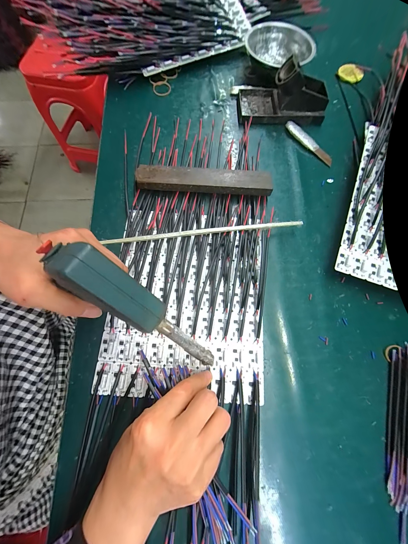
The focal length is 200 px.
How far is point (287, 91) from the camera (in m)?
0.319
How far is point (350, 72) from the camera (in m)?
0.396
